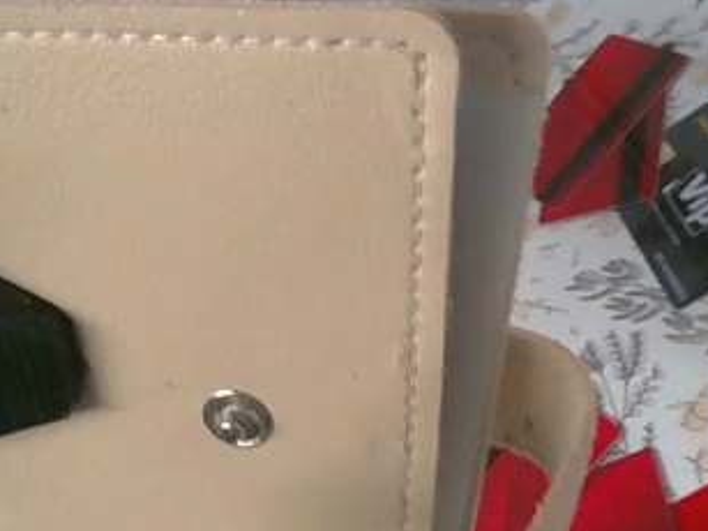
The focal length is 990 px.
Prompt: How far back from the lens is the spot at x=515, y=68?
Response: The camera is 101 mm from the spot at x=515, y=68.

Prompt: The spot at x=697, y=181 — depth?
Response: 399 mm, roughly.

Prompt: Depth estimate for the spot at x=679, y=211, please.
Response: Close to 395 mm.

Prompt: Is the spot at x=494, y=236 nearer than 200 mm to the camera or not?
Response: Yes.

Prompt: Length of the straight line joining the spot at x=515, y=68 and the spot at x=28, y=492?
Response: Roughly 87 mm.

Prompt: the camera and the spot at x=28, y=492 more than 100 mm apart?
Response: Yes.

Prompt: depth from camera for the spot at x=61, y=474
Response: It's about 131 mm away.

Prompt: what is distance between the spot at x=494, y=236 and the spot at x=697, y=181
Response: My estimate is 317 mm.

